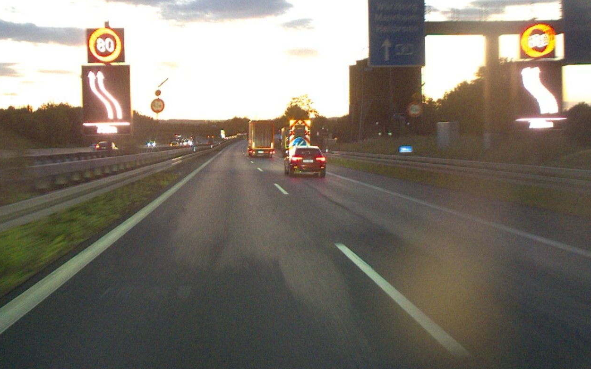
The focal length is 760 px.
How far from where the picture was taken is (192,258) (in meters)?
10.5

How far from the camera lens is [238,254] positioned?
10.8 meters

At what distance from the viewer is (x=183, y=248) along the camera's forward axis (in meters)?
11.5

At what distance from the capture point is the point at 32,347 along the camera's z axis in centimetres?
573

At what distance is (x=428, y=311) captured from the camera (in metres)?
7.27

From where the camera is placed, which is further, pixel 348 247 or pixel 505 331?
pixel 348 247

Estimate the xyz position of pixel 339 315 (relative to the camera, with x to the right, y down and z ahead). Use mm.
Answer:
(398, 1139, 7051)

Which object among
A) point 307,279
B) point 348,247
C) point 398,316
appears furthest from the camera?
point 348,247

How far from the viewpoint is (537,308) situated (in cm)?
746

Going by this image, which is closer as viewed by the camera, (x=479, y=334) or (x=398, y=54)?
(x=479, y=334)

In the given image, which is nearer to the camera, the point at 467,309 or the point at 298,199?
the point at 467,309

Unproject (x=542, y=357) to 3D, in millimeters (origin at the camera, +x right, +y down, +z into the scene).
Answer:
(1788, 1199, 5729)

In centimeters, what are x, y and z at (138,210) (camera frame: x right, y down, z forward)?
(-363, 58, 1747)

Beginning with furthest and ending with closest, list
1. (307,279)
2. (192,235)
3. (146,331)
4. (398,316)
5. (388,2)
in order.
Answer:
(388,2)
(192,235)
(307,279)
(398,316)
(146,331)

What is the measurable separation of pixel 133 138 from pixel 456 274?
19713 mm

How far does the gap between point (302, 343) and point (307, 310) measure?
1165 mm

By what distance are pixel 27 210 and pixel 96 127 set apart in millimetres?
17290

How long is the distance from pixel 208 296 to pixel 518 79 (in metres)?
22.4

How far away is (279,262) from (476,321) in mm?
3818

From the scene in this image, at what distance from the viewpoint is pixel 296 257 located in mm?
10723

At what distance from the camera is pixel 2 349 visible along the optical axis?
5.61 m

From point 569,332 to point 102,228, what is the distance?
30.9 feet

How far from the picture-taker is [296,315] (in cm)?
697
